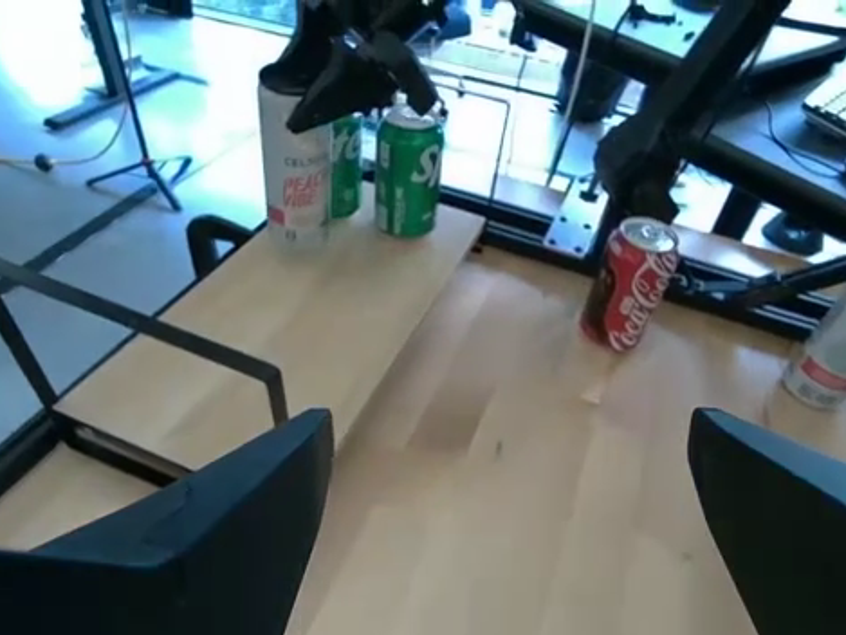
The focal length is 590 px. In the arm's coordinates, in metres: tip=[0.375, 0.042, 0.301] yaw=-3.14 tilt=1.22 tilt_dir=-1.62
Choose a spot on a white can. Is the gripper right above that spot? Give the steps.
White can: pixel (296, 166)
Where the gripper would land: below the image
Error right in the image ≈ -0.124 m
Error up in the image ≈ 0.394 m
Image right, in the arm's axes = (cos(yaw), sin(yaw)) = (cos(-3.14), sin(-3.14)) = (-1.000, -0.002)
Image up, in the arm's axes = (-sin(yaw), cos(yaw)) = (0.002, -1.000)
Move = error right × image right + error up × image up = -0.124 × (-1.000, -0.002) + 0.394 × (0.002, -1.000) = (0.125, -0.394) m
Goal = tip + move = (0.375, 0.042) + (0.125, -0.394) = (0.500, -0.352) m
Distance to move = √(0.125² + (-0.394)²) = 0.413 m
Lined up (within 0.02 m)? 0.413 ≥ 0.02, so no
